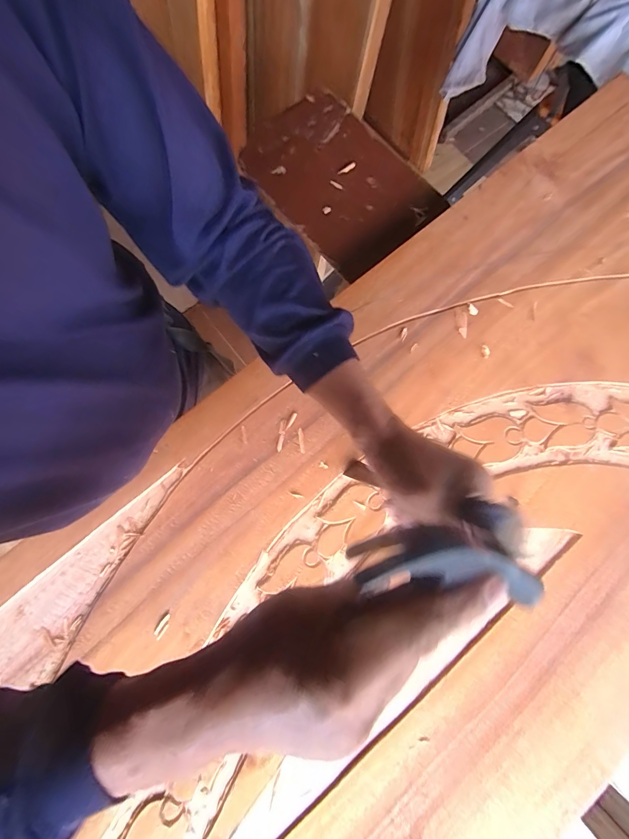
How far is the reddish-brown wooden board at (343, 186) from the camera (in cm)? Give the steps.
Opposite edges: (275, 115), (402, 244)
True size ≈ 27.0 cm
Size in the image = √((402 - 275)² + (244 - 115)²) = 181 px
Focal length ≈ 370 px
Depth = focal length · true size / size in the image = 370 · 27.0 / 181 = 55.2 cm
